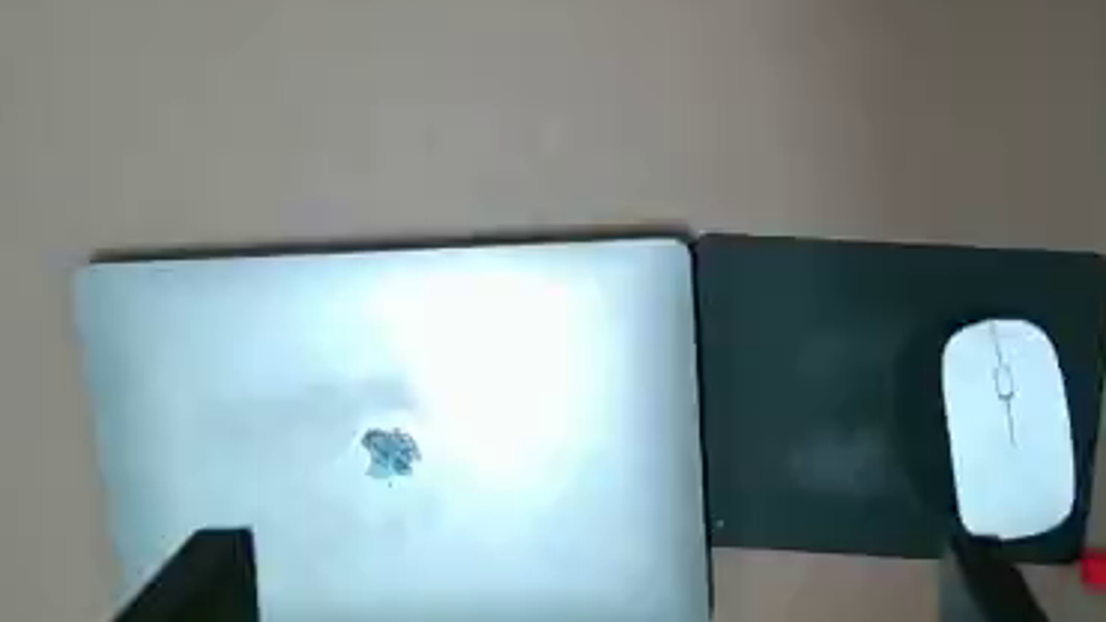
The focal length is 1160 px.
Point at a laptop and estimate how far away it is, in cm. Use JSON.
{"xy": [446, 435], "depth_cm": 57.5}
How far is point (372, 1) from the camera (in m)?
0.551
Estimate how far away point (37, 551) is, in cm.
60.1
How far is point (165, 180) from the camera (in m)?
0.568
